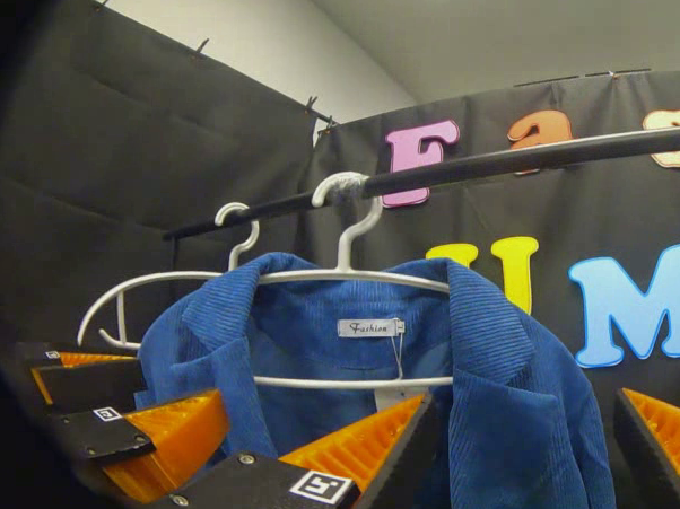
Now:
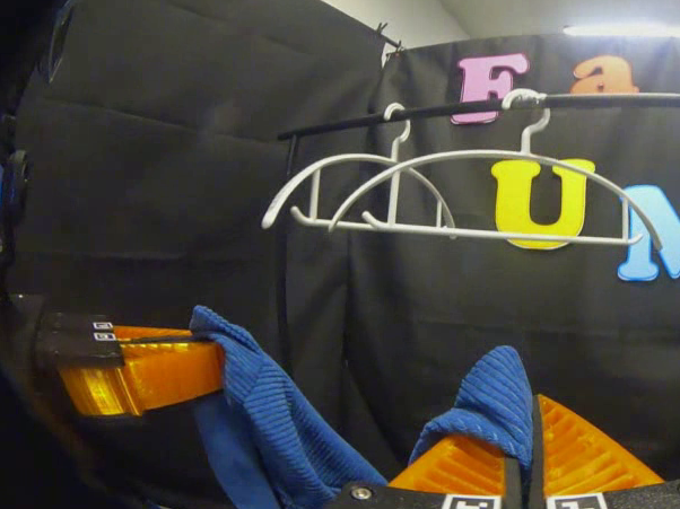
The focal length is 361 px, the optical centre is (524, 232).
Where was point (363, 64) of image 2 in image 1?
[290, 145]
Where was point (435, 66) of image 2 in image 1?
[364, 142]
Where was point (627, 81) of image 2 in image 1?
[566, 137]
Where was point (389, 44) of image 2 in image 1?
[321, 120]
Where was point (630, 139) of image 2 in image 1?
[577, 206]
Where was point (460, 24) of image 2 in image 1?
[412, 96]
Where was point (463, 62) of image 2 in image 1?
[391, 136]
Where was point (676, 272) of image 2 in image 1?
[644, 352]
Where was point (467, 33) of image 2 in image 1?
[416, 101]
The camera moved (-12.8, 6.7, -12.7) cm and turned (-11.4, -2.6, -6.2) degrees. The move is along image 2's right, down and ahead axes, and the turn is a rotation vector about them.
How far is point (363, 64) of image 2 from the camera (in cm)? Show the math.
Same point in image 1: (290, 145)
Lens distortion: too large to triangulate
Depth by eye ≈ 119.2 cm
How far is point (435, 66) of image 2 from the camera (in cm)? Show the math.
Same point in image 1: (364, 142)
Lens distortion: too large to triangulate
Depth by eye ≈ 123.6 cm
